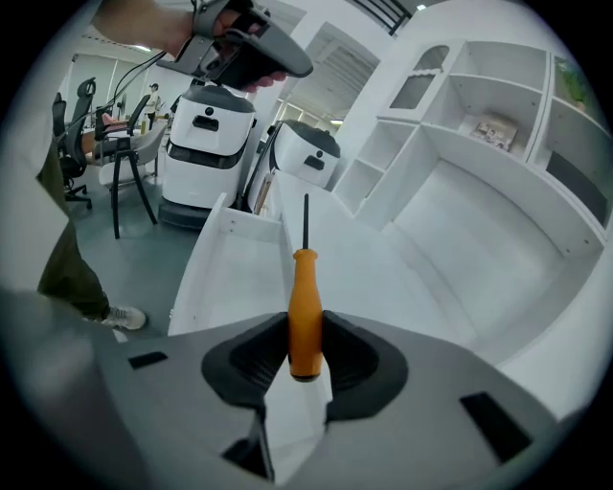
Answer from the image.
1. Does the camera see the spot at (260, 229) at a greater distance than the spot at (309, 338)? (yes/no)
Yes.
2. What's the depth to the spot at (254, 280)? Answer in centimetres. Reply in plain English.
Looks like 33.1 centimetres.
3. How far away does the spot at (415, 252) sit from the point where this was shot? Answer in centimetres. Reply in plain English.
I'd say 55.6 centimetres.
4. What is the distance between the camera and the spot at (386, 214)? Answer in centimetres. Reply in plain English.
About 66.3 centimetres.
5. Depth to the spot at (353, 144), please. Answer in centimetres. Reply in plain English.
I'd say 109.2 centimetres.
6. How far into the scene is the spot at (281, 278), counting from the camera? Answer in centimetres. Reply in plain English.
It's roughly 37.3 centimetres from the lens.
